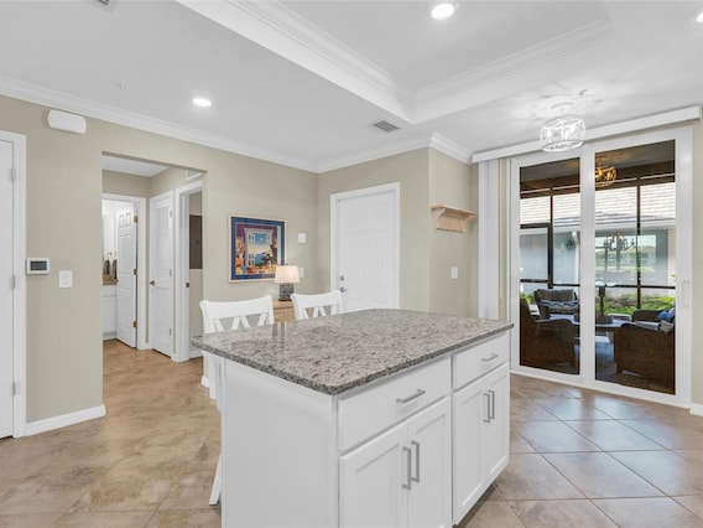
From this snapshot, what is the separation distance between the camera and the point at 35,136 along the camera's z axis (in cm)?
262

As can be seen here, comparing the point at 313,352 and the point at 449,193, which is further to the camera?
the point at 449,193

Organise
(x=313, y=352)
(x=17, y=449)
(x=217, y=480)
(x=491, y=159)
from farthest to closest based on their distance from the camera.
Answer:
(x=491, y=159) > (x=17, y=449) > (x=217, y=480) > (x=313, y=352)

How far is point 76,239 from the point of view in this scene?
111 inches

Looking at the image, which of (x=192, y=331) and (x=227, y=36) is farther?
(x=192, y=331)

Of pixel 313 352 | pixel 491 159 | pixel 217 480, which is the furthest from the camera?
pixel 491 159

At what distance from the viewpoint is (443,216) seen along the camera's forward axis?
3.76 metres

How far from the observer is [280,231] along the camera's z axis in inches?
167

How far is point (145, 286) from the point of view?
5.04 m

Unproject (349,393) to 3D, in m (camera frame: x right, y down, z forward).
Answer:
(-0.01, 0.37, 1.06)

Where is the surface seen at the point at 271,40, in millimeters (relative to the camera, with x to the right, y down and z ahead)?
(-466, -1304, 2132)

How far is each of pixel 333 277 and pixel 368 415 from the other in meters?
3.41

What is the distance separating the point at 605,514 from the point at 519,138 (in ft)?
10.4

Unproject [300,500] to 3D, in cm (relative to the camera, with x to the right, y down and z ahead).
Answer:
(-16, 72, 112)

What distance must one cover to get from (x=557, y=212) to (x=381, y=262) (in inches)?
74.3

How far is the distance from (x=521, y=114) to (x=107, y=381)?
467cm

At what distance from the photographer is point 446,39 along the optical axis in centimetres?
235

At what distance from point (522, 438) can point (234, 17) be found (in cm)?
315

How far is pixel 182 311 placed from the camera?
176 inches

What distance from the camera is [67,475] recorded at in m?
2.09

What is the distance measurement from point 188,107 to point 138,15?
3.63 ft

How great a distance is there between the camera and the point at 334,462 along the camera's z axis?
1.02m

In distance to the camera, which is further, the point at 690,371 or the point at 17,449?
the point at 690,371
